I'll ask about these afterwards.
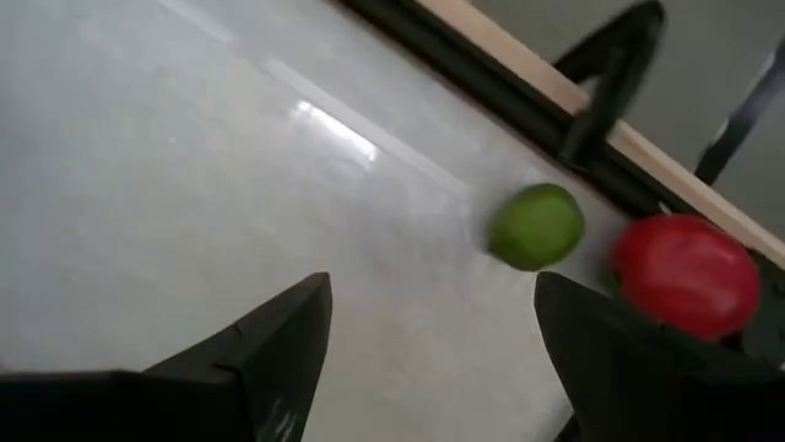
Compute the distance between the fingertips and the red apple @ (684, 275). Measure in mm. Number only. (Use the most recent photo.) 149
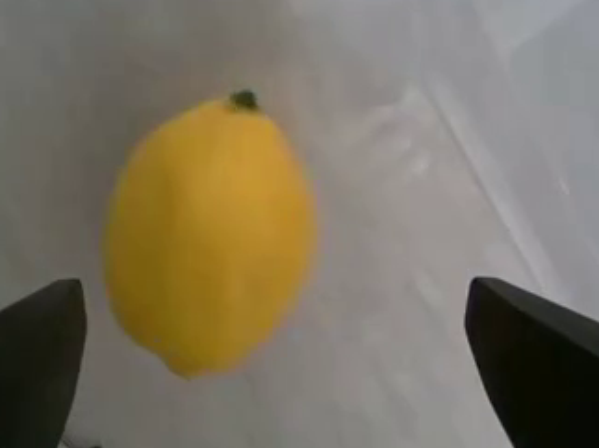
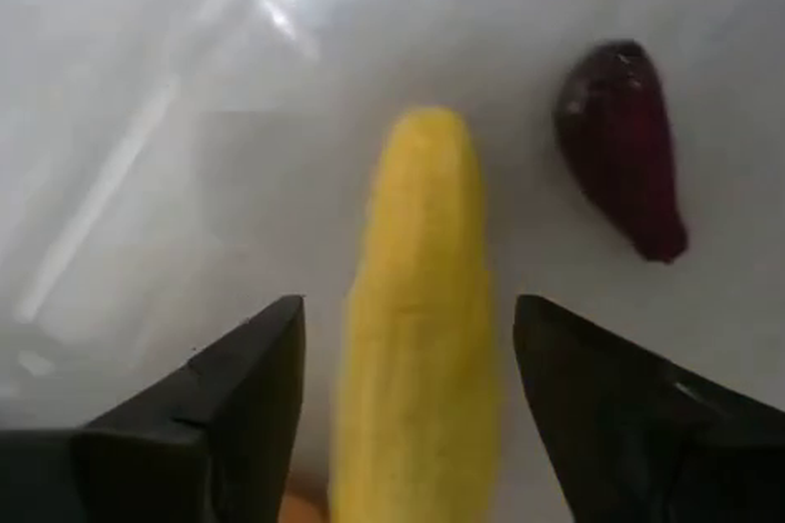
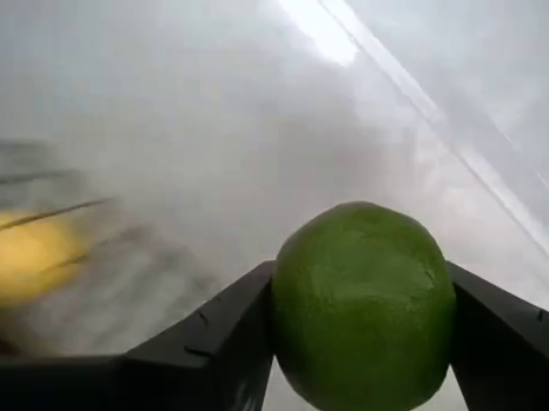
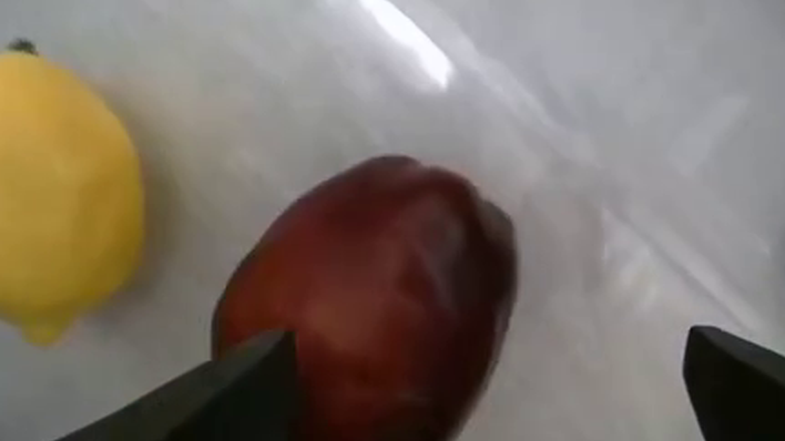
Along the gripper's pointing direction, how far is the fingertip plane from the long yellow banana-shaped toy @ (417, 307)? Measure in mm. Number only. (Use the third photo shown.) 9
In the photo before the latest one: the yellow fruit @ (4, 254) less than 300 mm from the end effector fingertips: Yes.
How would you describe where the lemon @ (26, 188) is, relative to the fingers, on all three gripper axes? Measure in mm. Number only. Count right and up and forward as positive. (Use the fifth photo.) [-101, 24, 29]
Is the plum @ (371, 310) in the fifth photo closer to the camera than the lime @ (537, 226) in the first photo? Yes.
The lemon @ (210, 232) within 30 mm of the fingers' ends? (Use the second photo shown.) Yes.
